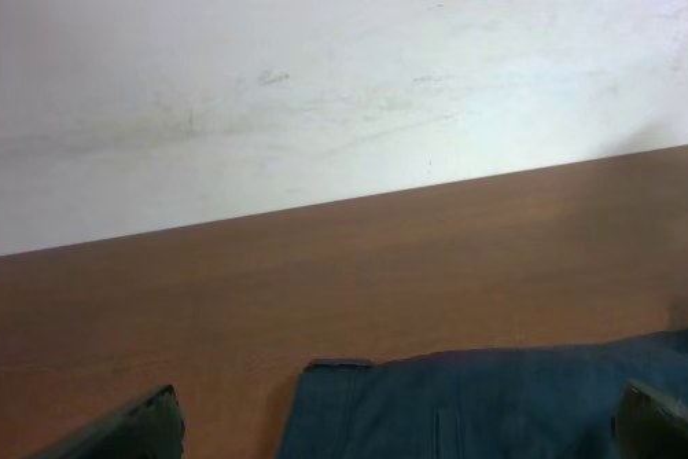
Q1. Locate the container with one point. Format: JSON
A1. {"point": null}

Q2. In a straight line, how far is the cloth near 400,454 from the fingertips? Use centimetres. No need to be exact. Format: JSON
A2. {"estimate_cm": 16}

